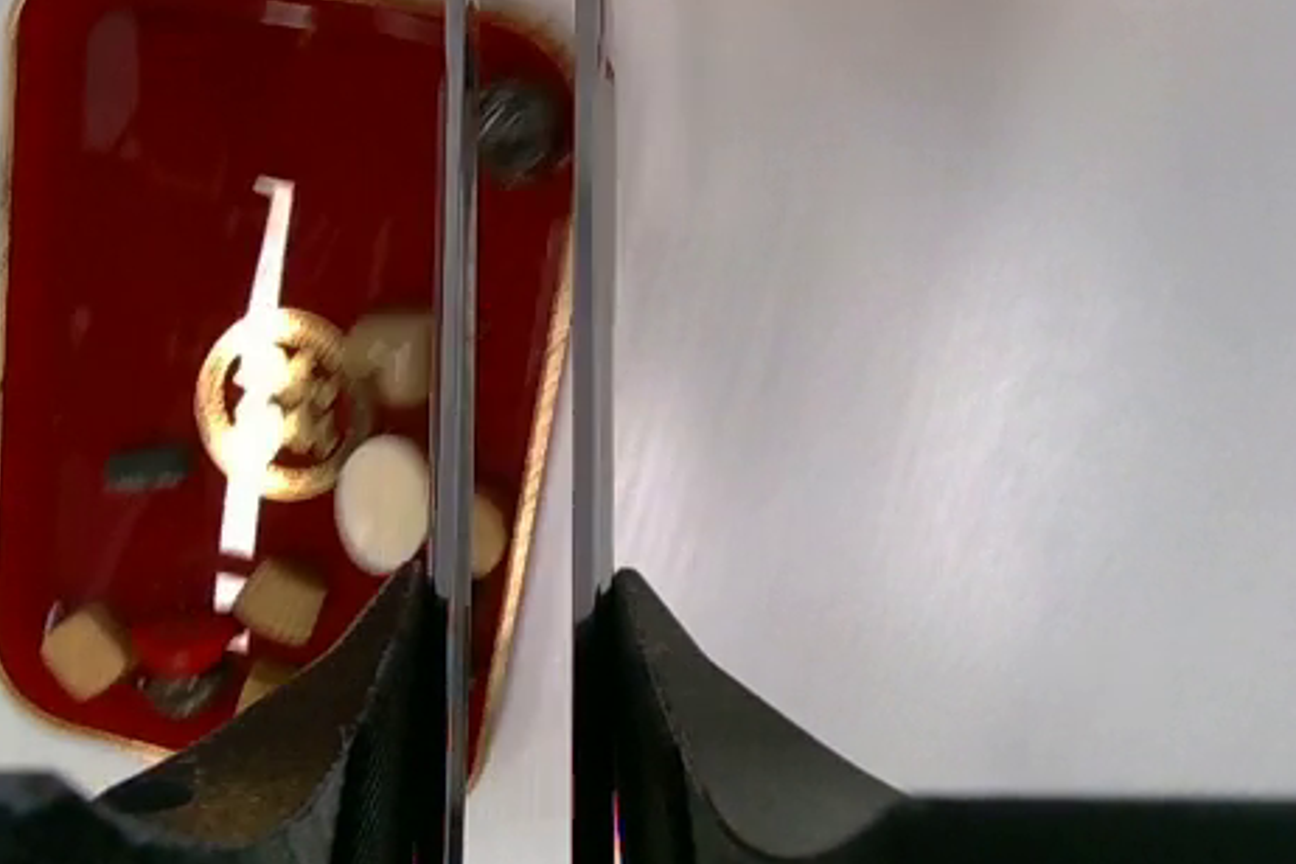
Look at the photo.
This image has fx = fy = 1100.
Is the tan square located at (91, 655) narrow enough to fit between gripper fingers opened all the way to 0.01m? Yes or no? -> No.
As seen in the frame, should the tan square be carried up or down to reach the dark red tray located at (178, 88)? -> Up.
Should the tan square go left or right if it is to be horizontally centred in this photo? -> Right.
